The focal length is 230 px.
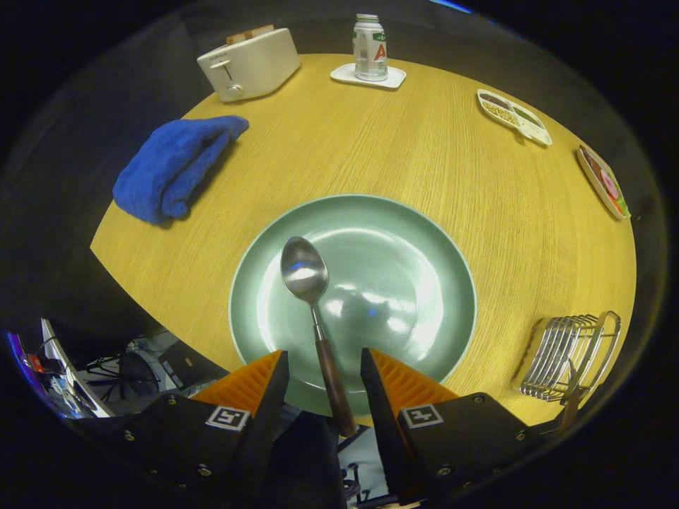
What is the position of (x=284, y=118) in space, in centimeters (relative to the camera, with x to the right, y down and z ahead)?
(-7.9, -23.7, 27.8)

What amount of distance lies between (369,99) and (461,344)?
1.309ft

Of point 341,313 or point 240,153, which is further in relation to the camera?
point 240,153

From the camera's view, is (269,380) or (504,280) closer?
(269,380)

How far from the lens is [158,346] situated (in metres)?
0.658

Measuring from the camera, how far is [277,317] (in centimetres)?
18.9

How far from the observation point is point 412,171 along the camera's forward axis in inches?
9.22

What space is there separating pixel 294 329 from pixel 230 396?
0.110 meters

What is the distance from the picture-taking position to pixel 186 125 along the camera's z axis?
0.625ft

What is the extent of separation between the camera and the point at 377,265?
19.8 centimetres

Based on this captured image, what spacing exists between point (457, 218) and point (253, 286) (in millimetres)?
214

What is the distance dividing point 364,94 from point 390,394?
440 millimetres

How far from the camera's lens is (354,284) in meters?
0.196

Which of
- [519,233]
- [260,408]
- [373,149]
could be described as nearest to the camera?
[260,408]

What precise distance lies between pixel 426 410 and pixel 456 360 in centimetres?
9.8

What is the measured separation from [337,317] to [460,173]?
23.2 centimetres

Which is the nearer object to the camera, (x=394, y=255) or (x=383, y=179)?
(x=394, y=255)

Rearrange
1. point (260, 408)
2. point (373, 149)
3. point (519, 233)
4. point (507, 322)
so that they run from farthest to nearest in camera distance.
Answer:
point (373, 149), point (519, 233), point (507, 322), point (260, 408)

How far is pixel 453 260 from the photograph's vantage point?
17.5cm

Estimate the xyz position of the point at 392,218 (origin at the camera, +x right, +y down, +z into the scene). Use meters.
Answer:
(0.047, -0.037, 0.199)

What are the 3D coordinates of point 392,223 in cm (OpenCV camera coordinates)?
(4.7, -3.2, 20.0)

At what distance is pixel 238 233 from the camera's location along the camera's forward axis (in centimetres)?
22.2

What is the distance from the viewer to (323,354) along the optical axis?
0.162 metres
